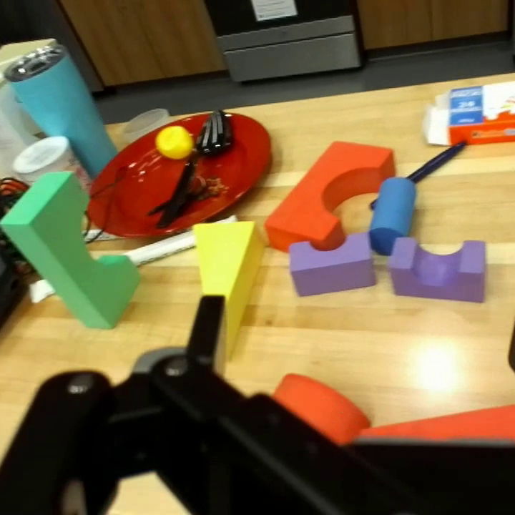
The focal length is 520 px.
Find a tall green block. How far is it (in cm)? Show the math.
Location: (60, 243)
Opposite edges: (28, 191), (126, 308)
Size in pixels = sqrt((126 - 28)**2 + (308 - 191)**2) = 153 px
Actual size ~ 15.5 cm
Distance from the camera = focal length * actual size / size in pixels = 520 * 15.5 / 153 = 52.7 cm
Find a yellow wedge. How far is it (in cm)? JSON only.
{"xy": [228, 258], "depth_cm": 52.5}
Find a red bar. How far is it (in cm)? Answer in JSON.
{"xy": [483, 423], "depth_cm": 36.6}
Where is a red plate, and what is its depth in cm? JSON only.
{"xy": [246, 154], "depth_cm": 70.5}
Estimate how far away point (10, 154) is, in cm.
79.5
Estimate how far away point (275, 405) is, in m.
0.094
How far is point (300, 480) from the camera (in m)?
0.077
